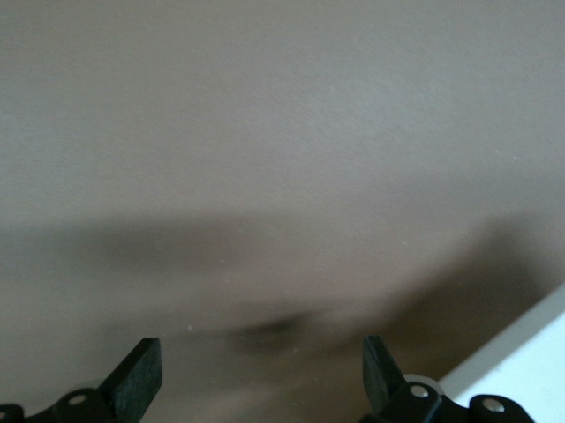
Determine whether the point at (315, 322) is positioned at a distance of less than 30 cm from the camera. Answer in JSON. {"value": true}
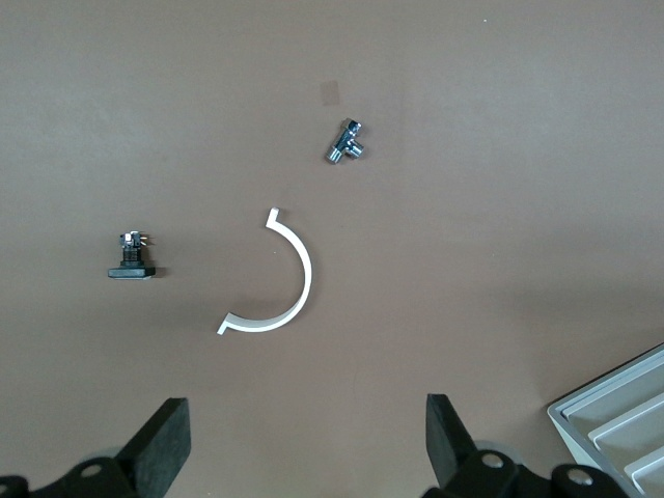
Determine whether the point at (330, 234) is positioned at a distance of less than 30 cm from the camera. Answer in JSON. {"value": false}
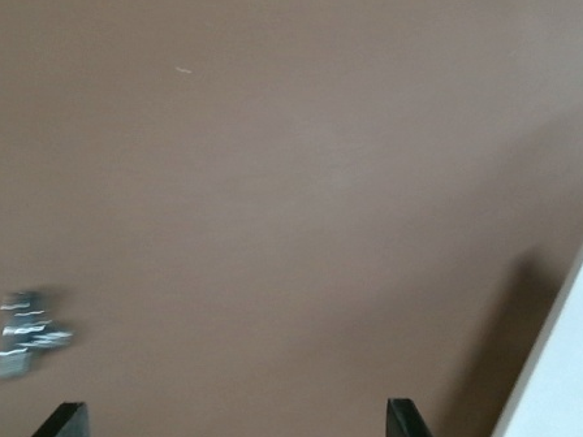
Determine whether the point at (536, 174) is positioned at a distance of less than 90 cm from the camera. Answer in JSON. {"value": true}
